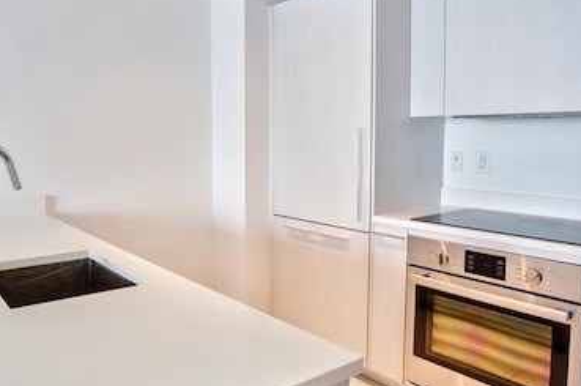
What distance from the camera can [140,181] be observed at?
9.09ft

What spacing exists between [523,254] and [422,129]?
0.95 metres

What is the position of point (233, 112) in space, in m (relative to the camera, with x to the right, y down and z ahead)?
(-0.34, -0.48, 2.93)

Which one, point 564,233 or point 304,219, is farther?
point 304,219

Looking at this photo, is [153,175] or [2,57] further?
[153,175]

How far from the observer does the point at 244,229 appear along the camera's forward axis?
2.93m

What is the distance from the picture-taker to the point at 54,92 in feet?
7.86

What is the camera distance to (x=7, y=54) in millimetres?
2230

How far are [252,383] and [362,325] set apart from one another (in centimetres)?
187

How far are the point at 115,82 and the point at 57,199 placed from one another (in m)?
0.70

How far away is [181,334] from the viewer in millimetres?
980

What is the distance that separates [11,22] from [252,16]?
130cm

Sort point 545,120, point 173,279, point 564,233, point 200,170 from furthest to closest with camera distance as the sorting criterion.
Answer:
1. point 200,170
2. point 545,120
3. point 564,233
4. point 173,279

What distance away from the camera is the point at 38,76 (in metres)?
2.34

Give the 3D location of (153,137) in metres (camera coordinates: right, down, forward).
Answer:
(-0.80, -0.32, 2.80)

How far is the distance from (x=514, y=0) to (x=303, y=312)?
186 centimetres

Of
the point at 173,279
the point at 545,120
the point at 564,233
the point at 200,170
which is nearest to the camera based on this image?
the point at 173,279

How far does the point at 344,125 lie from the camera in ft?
8.48

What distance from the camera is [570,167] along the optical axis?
8.04 feet

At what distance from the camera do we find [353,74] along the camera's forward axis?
2.53 metres

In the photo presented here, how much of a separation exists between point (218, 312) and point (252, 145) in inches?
74.3

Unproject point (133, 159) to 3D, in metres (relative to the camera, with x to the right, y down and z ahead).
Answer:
(-0.89, -0.19, 2.72)

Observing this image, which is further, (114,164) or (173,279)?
(114,164)
